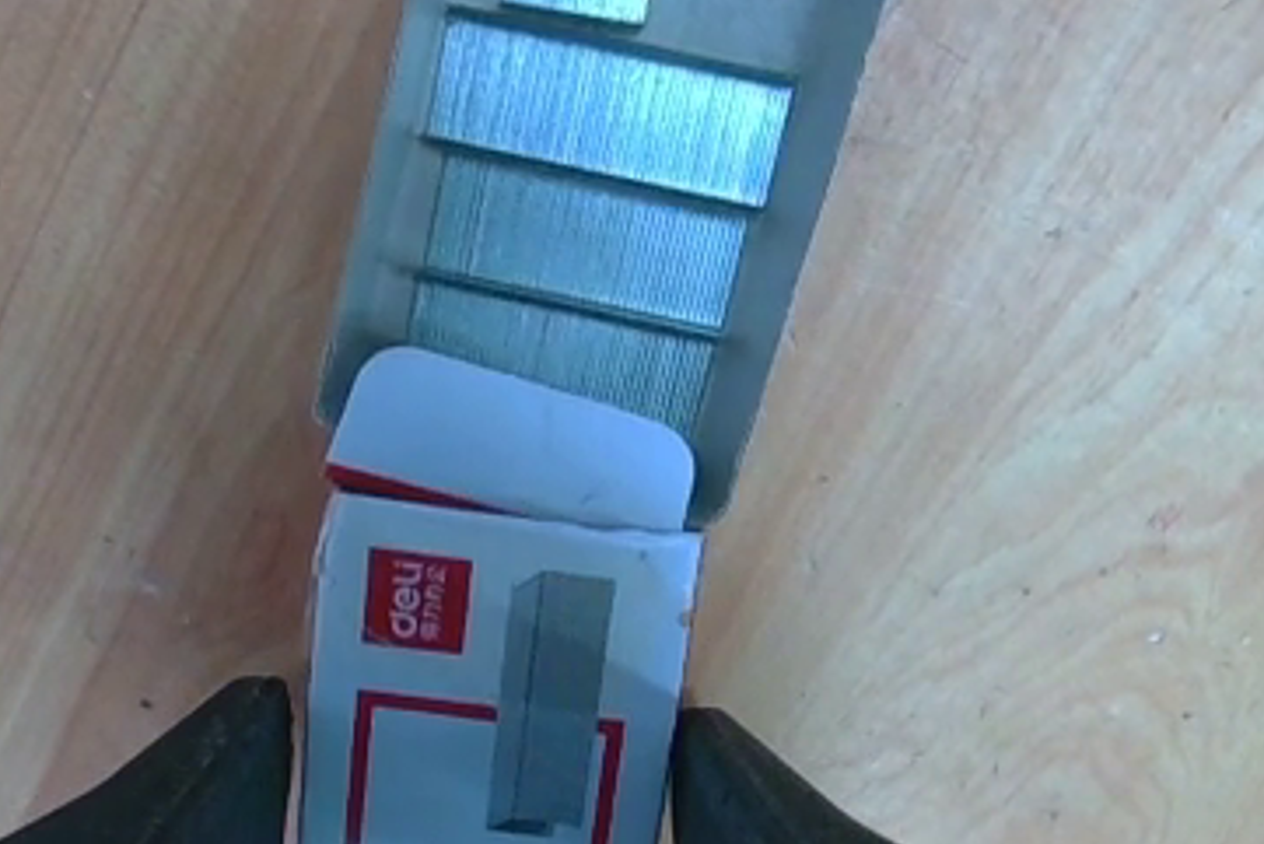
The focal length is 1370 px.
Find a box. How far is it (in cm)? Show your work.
Position in the image: (642, 8)
Opposite edges: (332, 343), (743, 447)
Size in pixels = sqrt((743 - 332)^2 + (447 - 343)^2) = 424 px
Real size ≈ 4.3 cm
Depth = focal length * real size / size in pixels = 1370 * 4.3 / 424 = 13.9 cm
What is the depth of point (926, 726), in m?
0.151
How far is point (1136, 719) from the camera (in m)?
0.149
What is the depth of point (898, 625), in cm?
14.8
